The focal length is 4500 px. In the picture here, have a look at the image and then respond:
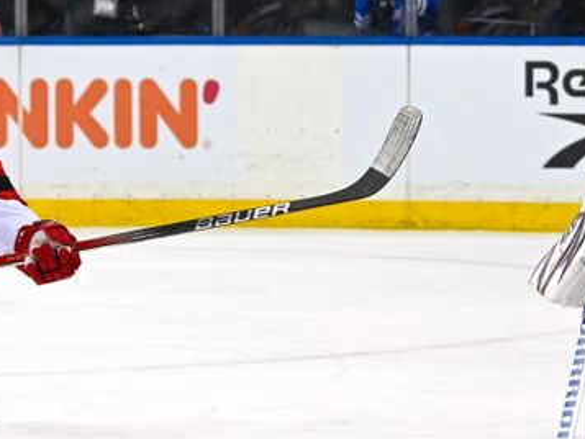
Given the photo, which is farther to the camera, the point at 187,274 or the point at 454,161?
the point at 454,161

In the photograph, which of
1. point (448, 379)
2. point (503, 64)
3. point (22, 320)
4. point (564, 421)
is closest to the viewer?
point (564, 421)

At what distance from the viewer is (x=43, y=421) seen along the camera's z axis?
9.59 metres

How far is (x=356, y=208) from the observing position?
1881cm

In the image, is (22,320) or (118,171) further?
(118,171)

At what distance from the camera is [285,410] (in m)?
9.84

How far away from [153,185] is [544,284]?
10454 mm

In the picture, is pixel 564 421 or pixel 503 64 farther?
pixel 503 64

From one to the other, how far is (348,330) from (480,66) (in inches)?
238

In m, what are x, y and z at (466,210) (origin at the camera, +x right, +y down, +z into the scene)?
(0.72, -0.04, 18.54)

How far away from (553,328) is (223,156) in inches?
245

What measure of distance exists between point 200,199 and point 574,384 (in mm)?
10560

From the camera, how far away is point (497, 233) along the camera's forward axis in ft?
60.3

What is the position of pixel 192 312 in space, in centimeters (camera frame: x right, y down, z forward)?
(-30, 28, 1337)

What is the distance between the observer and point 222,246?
56.8 ft

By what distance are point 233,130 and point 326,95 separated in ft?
1.40

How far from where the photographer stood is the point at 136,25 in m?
19.4

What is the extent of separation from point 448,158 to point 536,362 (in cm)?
717

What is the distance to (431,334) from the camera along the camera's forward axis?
12459 mm

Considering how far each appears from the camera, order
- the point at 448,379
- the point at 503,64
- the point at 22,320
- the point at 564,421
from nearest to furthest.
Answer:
the point at 564,421, the point at 448,379, the point at 22,320, the point at 503,64

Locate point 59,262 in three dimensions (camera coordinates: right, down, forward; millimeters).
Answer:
(-430, 80, 8307)

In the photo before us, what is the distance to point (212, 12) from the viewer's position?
19.1 meters

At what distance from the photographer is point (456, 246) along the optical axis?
56.9 feet
